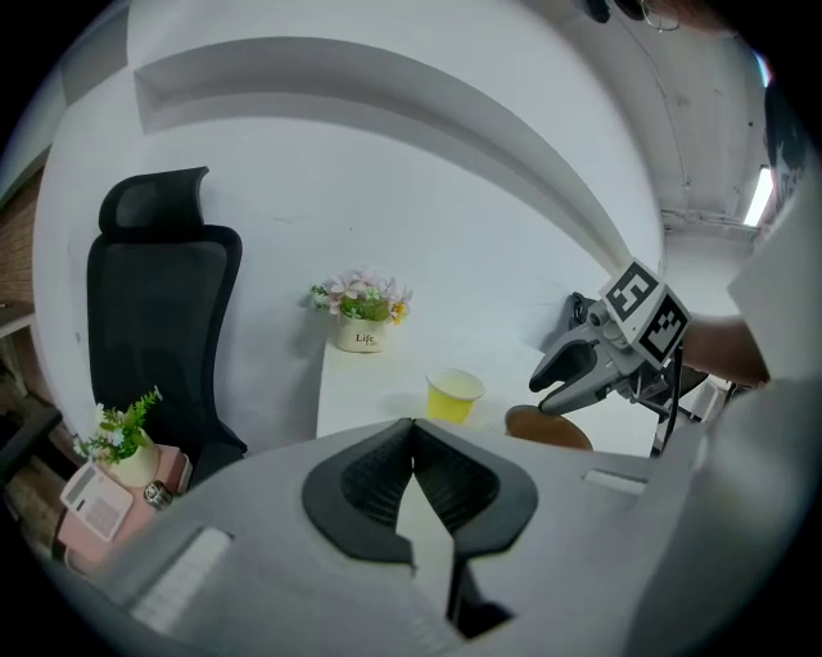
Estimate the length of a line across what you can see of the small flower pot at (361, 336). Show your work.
Actual size ≈ 10.5 cm
Edge pixels: (339, 332), (384, 340)
Size in the image = √((384 − 339)² + (340 − 332)²) = 46 px
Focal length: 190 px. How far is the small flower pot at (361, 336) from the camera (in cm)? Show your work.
Depth = focal length × actual size ÷ size in the image = 190 × 10.5 ÷ 46 = 43.4 cm
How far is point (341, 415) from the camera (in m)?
0.237
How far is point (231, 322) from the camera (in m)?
0.401
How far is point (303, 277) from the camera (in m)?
0.444
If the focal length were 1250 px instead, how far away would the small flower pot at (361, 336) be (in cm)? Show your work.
Depth = focal length × actual size ÷ size in the image = 1250 × 10.5 ÷ 46 = 285.3 cm
